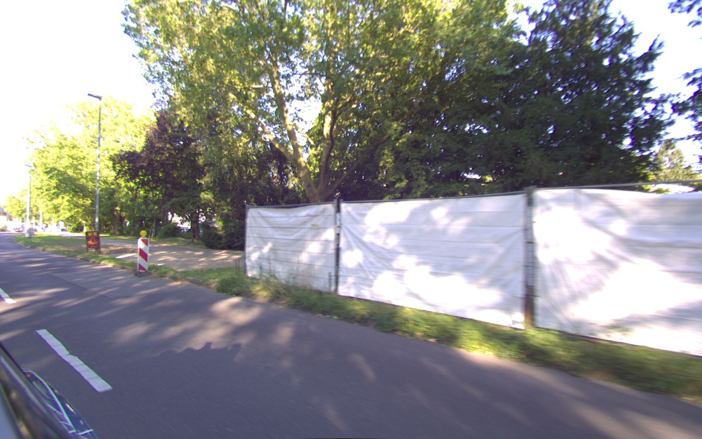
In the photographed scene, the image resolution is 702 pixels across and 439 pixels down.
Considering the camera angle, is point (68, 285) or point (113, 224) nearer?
point (68, 285)

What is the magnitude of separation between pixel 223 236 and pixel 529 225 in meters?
21.7

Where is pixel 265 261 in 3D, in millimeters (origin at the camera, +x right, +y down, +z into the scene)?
(-1939, 1031, 8874)

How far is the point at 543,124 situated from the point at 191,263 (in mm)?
13149

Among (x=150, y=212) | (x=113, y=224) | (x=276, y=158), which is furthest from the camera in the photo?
(x=113, y=224)

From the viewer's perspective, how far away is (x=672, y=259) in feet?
12.7

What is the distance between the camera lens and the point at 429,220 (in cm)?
588

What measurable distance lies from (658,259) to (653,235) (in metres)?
0.26

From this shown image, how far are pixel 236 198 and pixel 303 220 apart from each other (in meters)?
17.2

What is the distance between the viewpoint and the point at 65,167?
45.9 metres

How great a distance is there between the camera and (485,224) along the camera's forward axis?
521cm

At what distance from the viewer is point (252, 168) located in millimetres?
26847

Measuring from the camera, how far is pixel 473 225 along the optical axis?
532cm

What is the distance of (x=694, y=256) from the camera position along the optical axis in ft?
12.4

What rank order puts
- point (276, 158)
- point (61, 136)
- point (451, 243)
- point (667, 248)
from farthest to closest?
1. point (61, 136)
2. point (276, 158)
3. point (451, 243)
4. point (667, 248)

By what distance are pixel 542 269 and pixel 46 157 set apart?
56055 millimetres

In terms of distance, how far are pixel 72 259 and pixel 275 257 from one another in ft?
36.9

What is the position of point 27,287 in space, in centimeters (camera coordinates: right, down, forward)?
(-677, 144, 778)

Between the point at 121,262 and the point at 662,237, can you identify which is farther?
the point at 121,262

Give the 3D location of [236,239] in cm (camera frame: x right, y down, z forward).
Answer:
(-704, 132, 2355)

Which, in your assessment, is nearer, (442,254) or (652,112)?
(442,254)

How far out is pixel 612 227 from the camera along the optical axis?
4.23 metres

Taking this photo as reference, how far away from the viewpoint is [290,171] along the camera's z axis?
27491 mm
